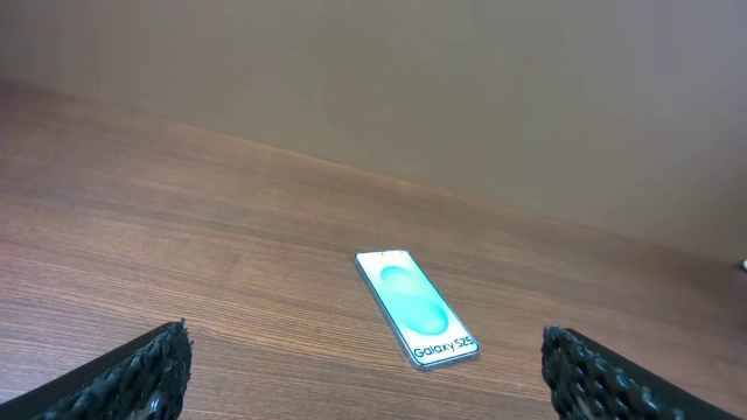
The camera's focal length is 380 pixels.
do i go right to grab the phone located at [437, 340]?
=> yes
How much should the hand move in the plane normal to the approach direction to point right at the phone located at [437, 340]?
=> right 2.2 in and down 6.9 in
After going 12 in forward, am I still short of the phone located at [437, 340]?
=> no
